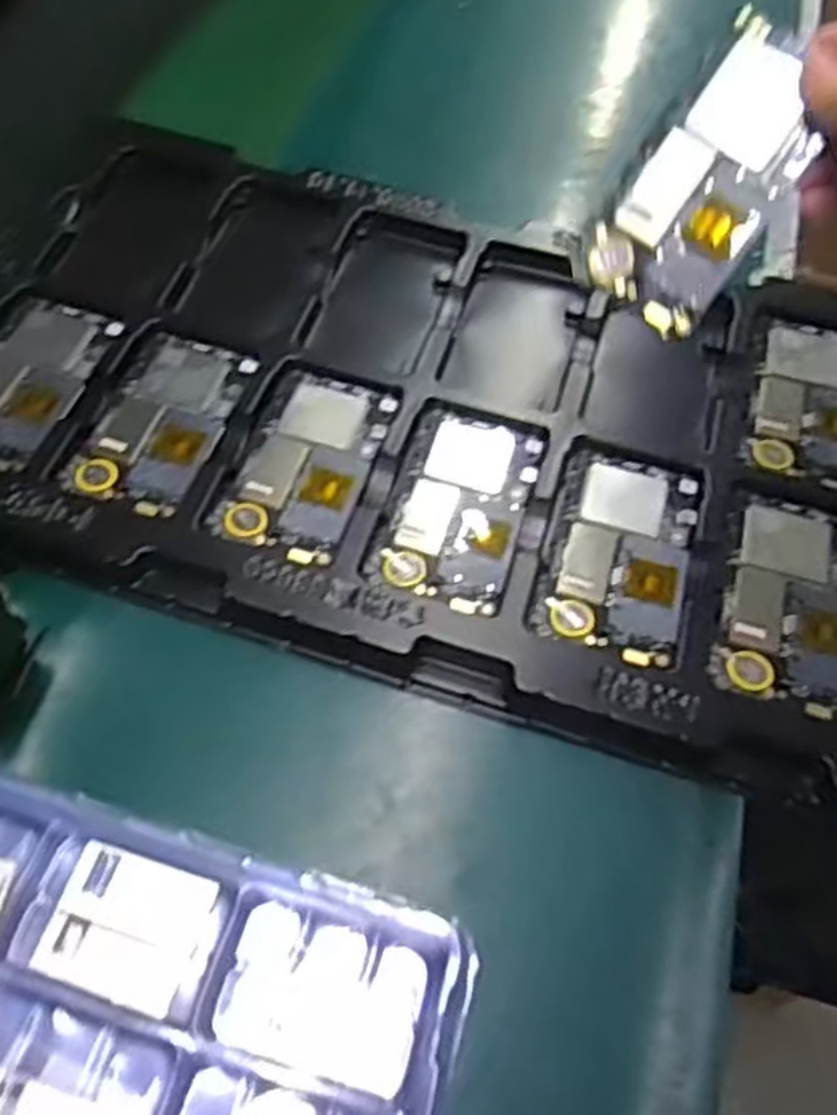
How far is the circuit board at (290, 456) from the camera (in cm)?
49.3
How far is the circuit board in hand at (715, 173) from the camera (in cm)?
41.2
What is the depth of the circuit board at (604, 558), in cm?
46.9
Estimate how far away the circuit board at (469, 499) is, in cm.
48.3
